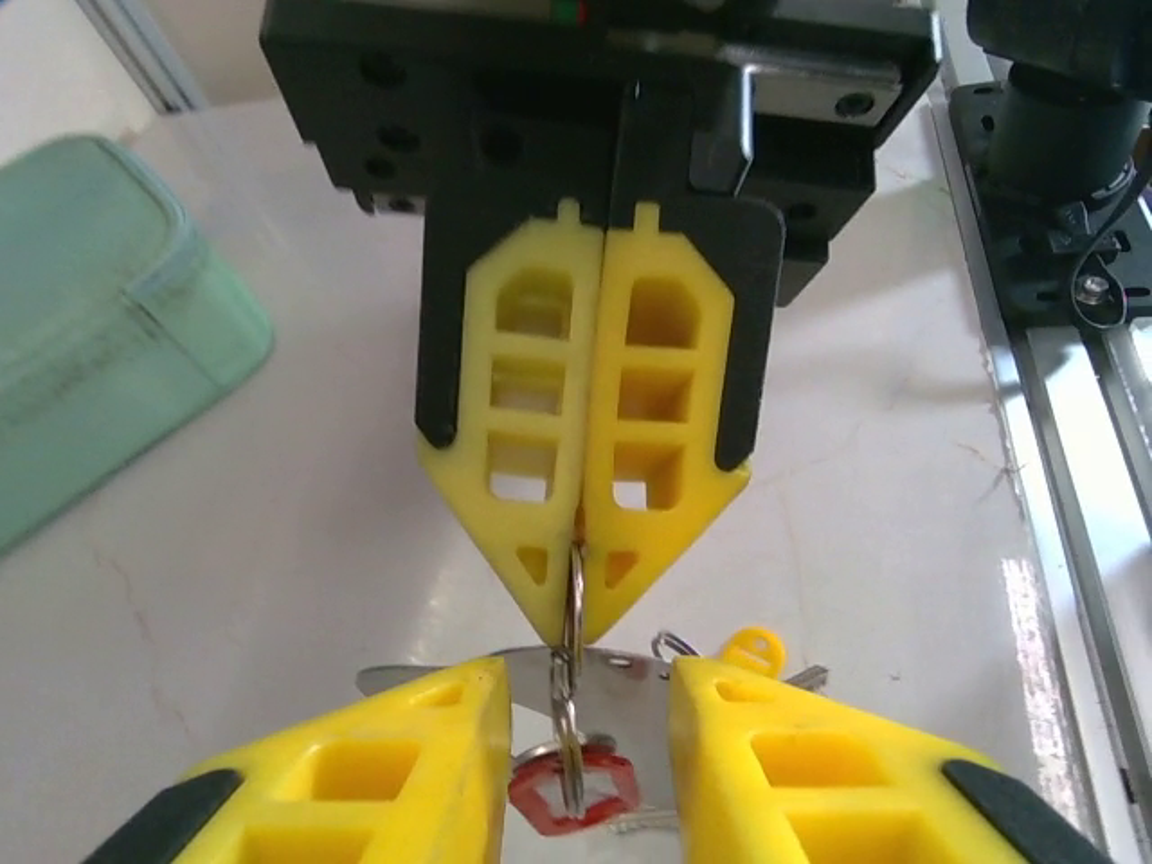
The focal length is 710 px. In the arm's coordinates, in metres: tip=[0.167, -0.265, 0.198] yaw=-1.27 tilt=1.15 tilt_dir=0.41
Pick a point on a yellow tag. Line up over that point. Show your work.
Yellow tag: at (753, 648)
Going straight down, the gripper lands at: (625, 746)
Error right in the picture ~ 0.023 m
Error up in the picture ~ 0.074 m
Picture right, in the arm's axes = (cos(yaw), sin(yaw)) = (cos(-1.27), sin(-1.27)) = (0.296, -0.955)
Picture up, in the arm's axes = (-sin(yaw), cos(yaw)) = (0.955, 0.296)
Move = error right * picture right + error up * picture up = 0.023 * (0.296, -0.955) + 0.074 * (0.955, 0.296) = (0.077, 0.000) m
Goal = tip + move = (0.167, -0.265) + (0.077, 0.000) = (0.244, -0.265) m
Distance to move = sqrt(0.077**2 + 0.000**2) = 0.077 m
Already lined up (within 0.02 m)? 0.077 >= 0.02, so no
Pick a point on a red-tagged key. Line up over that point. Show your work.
Red-tagged key: at (609, 778)
Going straight down, the gripper lands at: (625, 746)
Error right in the picture ~ -0.004 m
Error up in the picture ~ -0.003 m
Picture right, in the arm's axes = (cos(yaw), sin(yaw)) = (cos(-1.27), sin(-1.27)) = (0.296, -0.955)
Picture up, in the arm's axes = (-sin(yaw), cos(yaw)) = (0.955, 0.296)
Move = error right * picture right + error up * picture up = -0.004 * (0.296, -0.955) + (-0.003) * (0.955, 0.296) = (-0.004, 0.003) m
Goal = tip + move = (0.167, -0.265) + (-0.004, 0.003) = (0.163, -0.262) m
Distance to move = sqrt((-0.004)**2 + 0.003**2) = 0.005 m
Already lined up (within 0.02 m)? 0.005 < 0.02, so yes
